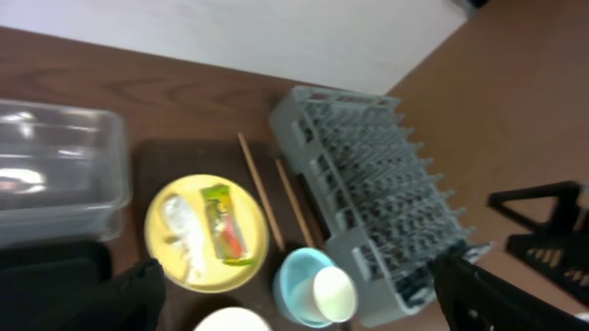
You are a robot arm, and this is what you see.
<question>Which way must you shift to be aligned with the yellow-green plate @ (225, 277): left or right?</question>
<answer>Pretty sure it's left.</answer>
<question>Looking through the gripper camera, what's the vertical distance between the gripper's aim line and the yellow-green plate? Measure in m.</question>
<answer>Go 0.271 meters down.</answer>
